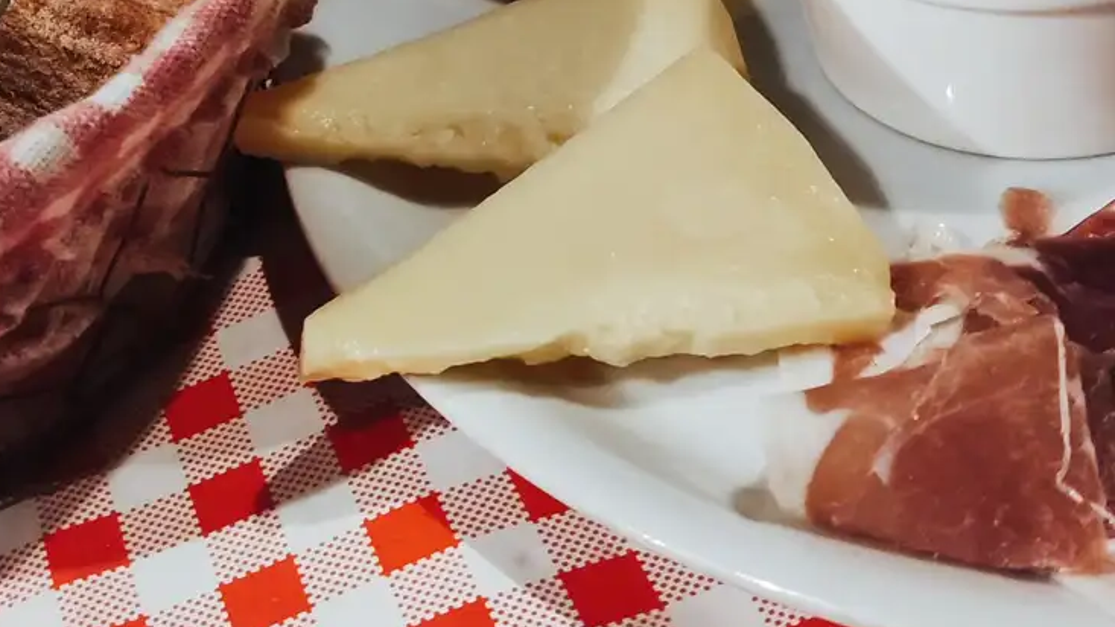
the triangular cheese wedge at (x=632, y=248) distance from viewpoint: 400 millimetres
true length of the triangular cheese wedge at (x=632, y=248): 89 millimetres
